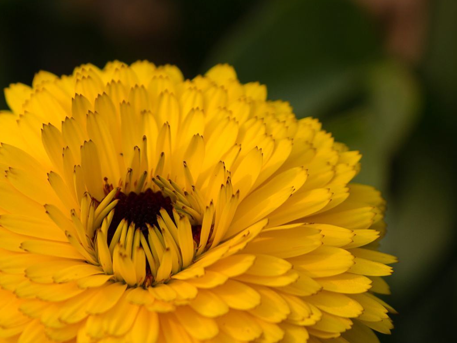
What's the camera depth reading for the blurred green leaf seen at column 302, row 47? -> Approx. 196 mm.
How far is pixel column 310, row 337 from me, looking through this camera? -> Approx. 119 mm.
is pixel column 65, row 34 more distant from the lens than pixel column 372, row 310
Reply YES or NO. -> YES.
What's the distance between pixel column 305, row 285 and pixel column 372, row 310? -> Approx. 9 mm.
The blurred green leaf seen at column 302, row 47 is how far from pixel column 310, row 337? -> Approx. 91 mm.
